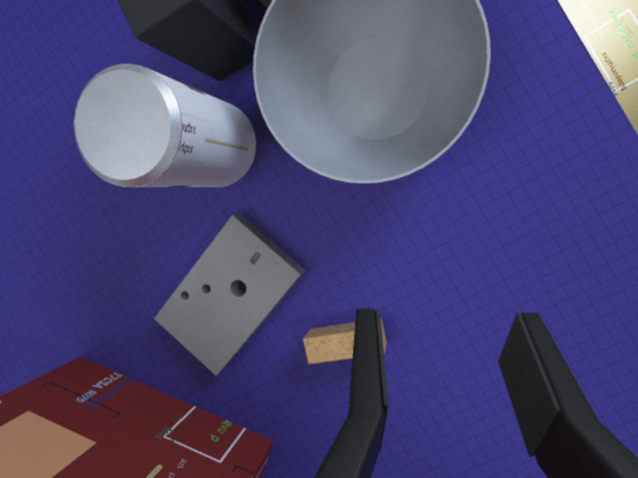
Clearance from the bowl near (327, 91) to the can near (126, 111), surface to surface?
Approx. 29 millimetres.
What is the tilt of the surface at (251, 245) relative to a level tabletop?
Approx. 0 deg.
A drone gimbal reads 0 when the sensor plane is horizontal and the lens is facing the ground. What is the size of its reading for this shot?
Approx. 14 deg.
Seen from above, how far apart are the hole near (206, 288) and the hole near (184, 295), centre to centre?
Approx. 20 millimetres.
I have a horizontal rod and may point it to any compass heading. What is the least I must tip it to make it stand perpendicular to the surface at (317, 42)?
Approx. 39 deg.
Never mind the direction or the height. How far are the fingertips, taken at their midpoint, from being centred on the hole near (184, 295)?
Approx. 195 millimetres.
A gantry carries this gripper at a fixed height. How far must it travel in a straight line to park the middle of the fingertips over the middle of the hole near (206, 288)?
Approx. 176 millimetres.
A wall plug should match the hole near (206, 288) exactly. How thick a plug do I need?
Approx. 8 millimetres.
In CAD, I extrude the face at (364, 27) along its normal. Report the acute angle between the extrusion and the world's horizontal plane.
Approx. 48 deg.
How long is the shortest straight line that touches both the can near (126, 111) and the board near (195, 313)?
Approx. 24 millimetres.
